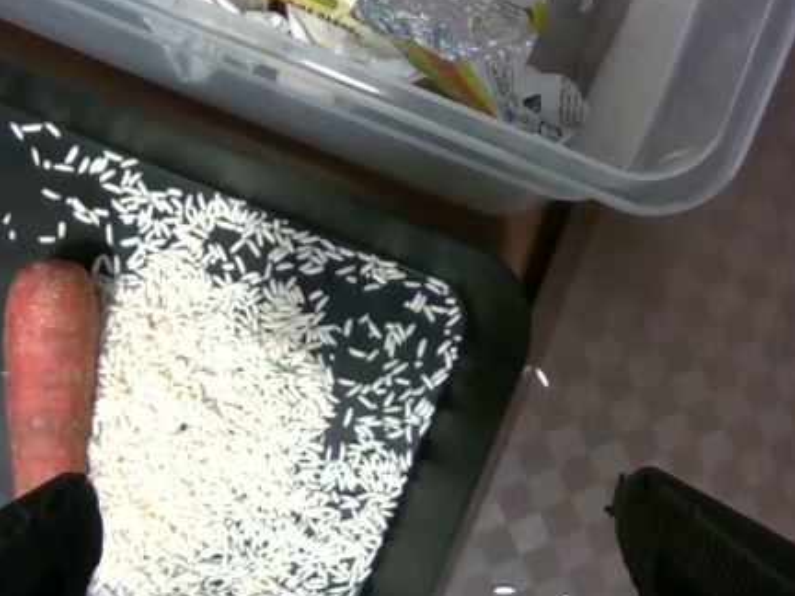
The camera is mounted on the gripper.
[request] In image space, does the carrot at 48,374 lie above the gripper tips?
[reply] Yes.
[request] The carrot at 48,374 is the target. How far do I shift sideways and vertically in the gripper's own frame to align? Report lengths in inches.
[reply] Go 3.6 in to the left and 1.2 in down.
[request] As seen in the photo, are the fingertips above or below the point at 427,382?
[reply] In the photo, the fingertips are below the point at 427,382.
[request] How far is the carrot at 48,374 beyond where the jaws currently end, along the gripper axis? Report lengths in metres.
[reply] 0.080 m in the pointing direction.
